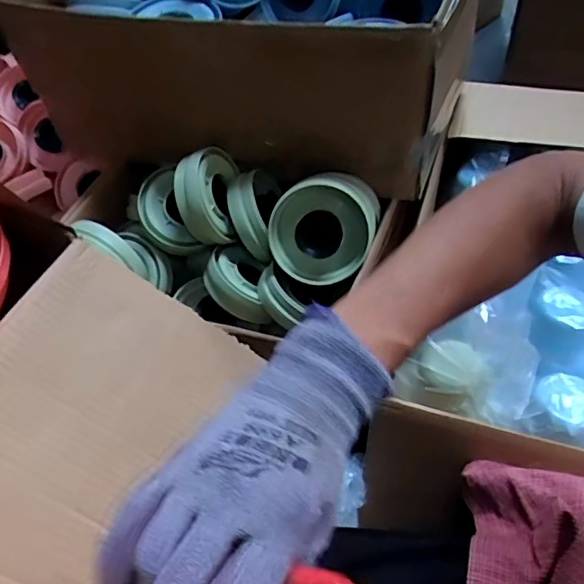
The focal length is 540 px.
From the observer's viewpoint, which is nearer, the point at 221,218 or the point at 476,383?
the point at 476,383

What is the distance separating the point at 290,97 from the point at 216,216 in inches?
7.32

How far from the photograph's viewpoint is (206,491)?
226mm

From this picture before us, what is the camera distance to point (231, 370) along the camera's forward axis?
58.5 centimetres

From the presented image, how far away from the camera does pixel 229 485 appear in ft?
0.724

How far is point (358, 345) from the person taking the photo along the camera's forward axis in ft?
0.910

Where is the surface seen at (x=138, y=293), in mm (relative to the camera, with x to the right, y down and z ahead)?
(-161, 1, 565)

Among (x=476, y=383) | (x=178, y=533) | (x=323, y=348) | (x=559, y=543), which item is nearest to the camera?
(x=178, y=533)

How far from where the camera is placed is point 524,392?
2.025 feet

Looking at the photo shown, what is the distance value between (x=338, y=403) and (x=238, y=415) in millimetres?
49

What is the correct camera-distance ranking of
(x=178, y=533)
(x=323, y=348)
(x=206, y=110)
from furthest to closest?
(x=206, y=110) → (x=323, y=348) → (x=178, y=533)

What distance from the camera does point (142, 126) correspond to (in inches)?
32.00

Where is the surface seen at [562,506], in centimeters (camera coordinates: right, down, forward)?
(22.4, 17.7, 44.6)

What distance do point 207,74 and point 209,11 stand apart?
14.4cm

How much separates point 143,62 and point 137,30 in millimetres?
44

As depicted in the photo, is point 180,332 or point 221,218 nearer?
point 180,332

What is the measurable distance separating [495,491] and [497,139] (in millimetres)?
583

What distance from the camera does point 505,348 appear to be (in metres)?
0.606

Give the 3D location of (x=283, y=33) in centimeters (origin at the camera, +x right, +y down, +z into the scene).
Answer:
(-1.0, -29.8, 62.2)

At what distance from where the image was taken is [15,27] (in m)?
0.746

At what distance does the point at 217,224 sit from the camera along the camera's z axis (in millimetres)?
746

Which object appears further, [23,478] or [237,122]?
[237,122]

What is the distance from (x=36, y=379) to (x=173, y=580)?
1.098 ft
